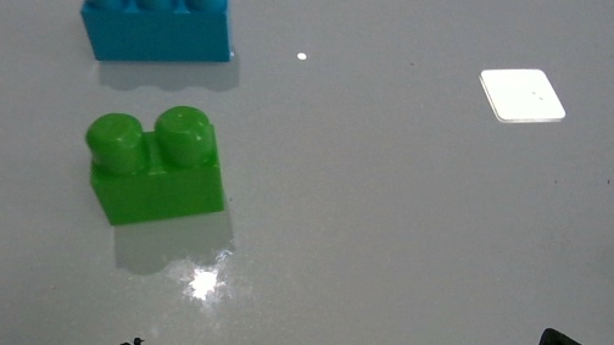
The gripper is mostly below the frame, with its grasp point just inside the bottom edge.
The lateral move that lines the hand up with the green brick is 69 millimetres to the left.
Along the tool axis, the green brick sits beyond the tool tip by 145 millimetres.
